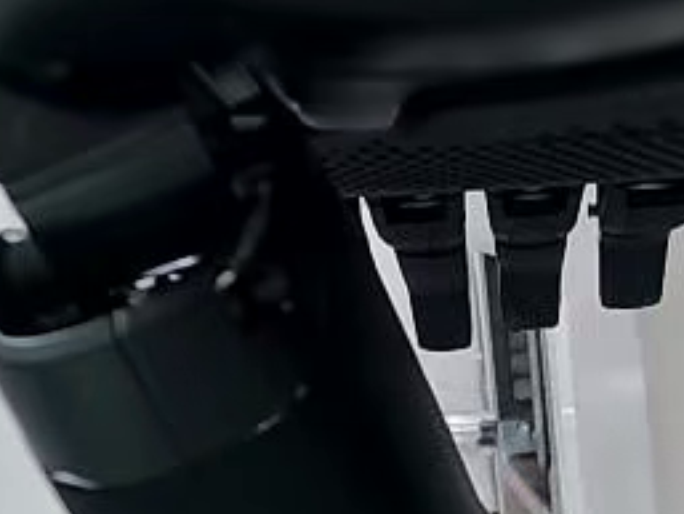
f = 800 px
The point at x=310, y=454 or the point at x=347, y=190: which one is farther away from the camera?
The point at x=347, y=190.
Length of the straight line joining the point at x=347, y=190 and the point at x=517, y=163 (m)?
Approximately 0.017 metres.
What is the Euclidean distance between the point at x=634, y=291 and the point at x=310, y=454 (m)?
Approximately 0.123 metres.
depth from camera for the point at x=421, y=315
Answer in m.
Approximately 0.164 metres.
In this picture, how far from the camera is the point at x=517, y=163 (m)?
Approximately 0.081 metres.
